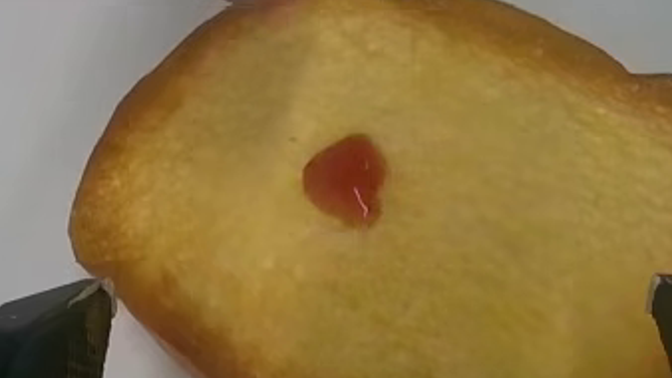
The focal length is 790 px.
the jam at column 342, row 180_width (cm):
1.7
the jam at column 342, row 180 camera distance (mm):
162
